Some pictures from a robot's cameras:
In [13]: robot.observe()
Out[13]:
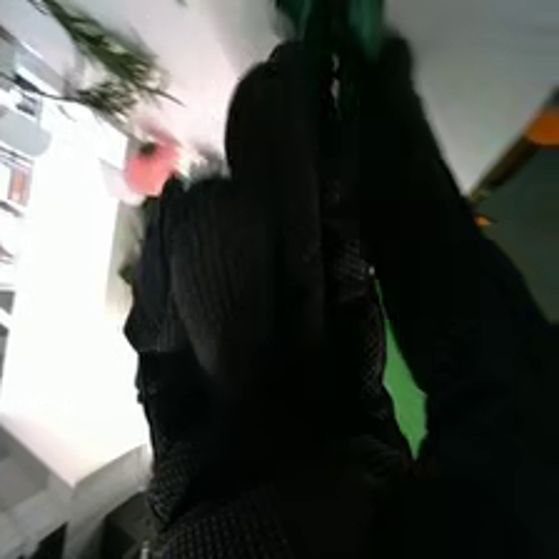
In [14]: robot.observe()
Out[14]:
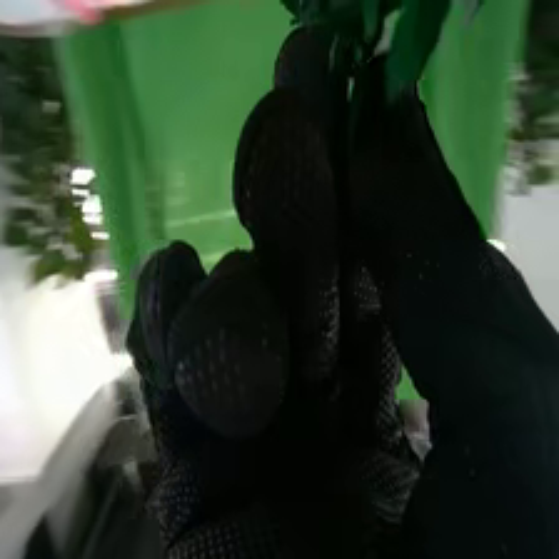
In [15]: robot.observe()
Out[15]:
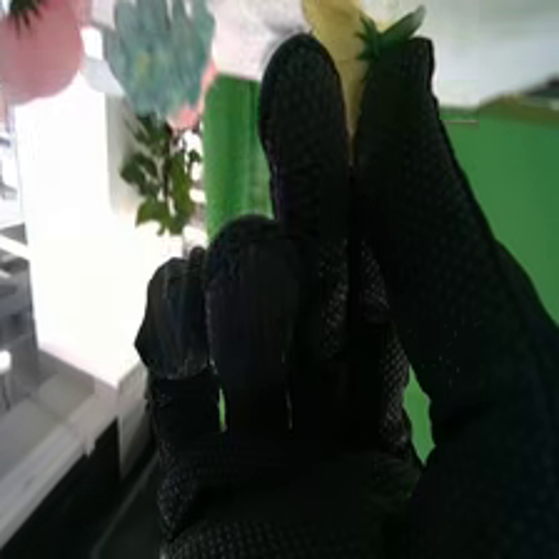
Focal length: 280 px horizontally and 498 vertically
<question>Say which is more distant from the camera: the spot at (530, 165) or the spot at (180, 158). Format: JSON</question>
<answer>{"result": "spot at (180, 158)"}</answer>
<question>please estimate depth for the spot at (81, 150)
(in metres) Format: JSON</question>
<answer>{"result_m": 2.43}</answer>
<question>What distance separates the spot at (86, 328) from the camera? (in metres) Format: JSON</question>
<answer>{"result_m": 2.70}</answer>
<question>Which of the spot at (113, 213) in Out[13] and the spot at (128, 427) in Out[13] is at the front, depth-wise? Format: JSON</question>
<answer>{"result": "spot at (113, 213) in Out[13]"}</answer>
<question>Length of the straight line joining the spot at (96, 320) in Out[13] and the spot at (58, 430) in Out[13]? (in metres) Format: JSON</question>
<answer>{"result_m": 0.67}</answer>
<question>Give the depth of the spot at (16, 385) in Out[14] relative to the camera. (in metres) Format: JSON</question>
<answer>{"result_m": 2.29}</answer>
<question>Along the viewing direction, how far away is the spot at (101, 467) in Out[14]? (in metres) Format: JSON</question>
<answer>{"result_m": 2.79}</answer>
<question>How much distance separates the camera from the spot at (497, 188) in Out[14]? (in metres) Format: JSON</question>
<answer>{"result_m": 1.26}</answer>
